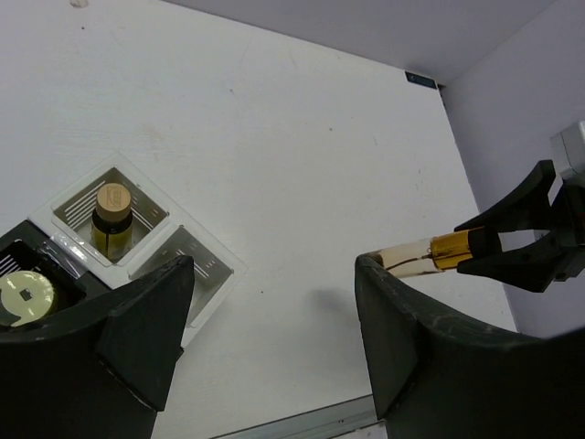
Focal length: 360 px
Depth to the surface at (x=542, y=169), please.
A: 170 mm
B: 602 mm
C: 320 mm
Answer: C
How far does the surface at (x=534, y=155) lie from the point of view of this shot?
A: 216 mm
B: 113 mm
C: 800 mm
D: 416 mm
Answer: C
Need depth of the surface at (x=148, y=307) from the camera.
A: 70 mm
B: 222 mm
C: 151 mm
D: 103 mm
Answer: D
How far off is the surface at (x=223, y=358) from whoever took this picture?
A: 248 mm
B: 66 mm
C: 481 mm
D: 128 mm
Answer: C
